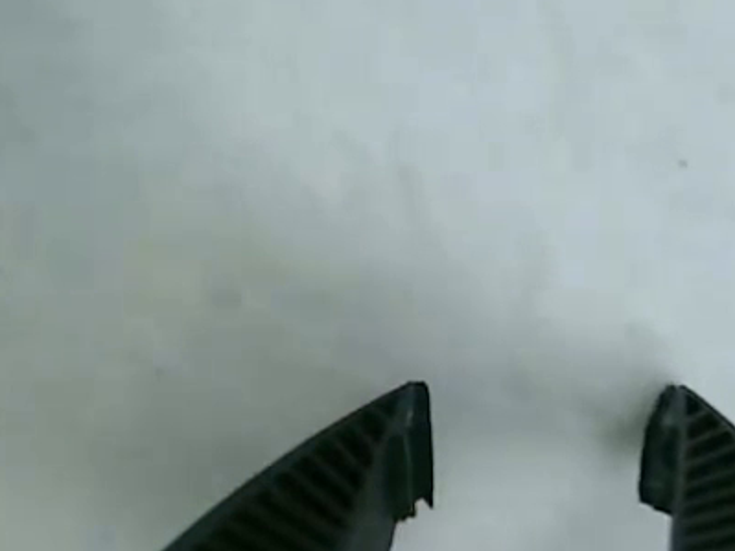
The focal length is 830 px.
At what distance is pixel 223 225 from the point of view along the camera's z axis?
0.381ft

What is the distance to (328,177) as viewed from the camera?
0.112 meters

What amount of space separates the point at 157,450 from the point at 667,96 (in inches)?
3.47

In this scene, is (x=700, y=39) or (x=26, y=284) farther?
(x=26, y=284)

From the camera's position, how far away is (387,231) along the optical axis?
11.2 cm

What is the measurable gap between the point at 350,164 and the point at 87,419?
0.056 metres

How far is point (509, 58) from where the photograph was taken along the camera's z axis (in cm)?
10.3

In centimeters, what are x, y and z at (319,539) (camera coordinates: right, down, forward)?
(-0.5, 3.0, 9.5)

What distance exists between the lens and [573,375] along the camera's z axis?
11.4 centimetres

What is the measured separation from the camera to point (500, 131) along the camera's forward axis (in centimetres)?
10.6

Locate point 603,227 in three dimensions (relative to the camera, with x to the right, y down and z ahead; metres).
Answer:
(0.031, -0.006, 0.107)

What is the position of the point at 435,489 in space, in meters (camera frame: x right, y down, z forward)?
(0.010, 0.032, 0.122)

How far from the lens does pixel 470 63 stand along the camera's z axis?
4.10 inches

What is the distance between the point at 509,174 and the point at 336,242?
25 mm

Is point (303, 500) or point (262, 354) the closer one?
point (303, 500)

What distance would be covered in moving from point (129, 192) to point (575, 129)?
0.197 ft

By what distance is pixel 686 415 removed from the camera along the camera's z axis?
10.5 cm

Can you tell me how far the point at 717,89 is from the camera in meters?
0.099

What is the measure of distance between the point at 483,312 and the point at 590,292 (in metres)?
0.015

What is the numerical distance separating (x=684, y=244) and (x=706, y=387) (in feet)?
0.069
